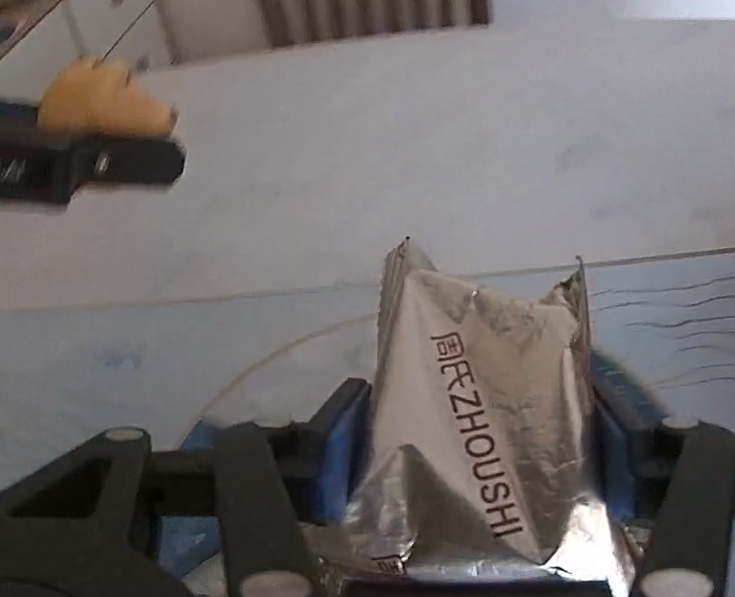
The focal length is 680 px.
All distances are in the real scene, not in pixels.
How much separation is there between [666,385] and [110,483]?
0.263 m

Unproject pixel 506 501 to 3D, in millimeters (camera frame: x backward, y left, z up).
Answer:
(-110, -23, -35)

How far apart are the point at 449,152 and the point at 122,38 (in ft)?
2.884

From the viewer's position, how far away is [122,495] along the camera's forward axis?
3.23 inches

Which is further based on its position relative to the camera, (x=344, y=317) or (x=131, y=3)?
(x=131, y=3)

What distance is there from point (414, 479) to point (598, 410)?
3.4cm

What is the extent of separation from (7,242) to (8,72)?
425 mm

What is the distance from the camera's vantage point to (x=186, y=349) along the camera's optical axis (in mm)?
366

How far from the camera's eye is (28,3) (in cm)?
86.4

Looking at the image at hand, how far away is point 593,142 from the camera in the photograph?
41.6cm

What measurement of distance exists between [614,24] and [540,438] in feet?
1.698

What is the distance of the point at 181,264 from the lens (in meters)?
0.417

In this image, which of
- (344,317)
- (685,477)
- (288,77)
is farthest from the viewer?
(288,77)

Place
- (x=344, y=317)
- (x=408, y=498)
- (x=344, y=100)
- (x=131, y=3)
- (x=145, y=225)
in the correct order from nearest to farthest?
(x=408, y=498)
(x=344, y=317)
(x=145, y=225)
(x=344, y=100)
(x=131, y=3)

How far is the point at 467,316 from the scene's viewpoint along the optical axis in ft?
0.417

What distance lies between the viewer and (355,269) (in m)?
0.383

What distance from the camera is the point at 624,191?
1.245 feet

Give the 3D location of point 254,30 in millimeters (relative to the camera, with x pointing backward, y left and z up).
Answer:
(-1244, 235, 514)

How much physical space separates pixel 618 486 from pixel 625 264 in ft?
0.860

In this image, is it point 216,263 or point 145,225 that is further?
point 145,225

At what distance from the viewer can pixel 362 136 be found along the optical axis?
0.471 m

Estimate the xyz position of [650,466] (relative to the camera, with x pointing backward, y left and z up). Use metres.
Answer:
(-0.097, -0.043, -0.027)

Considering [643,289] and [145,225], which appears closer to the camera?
[643,289]
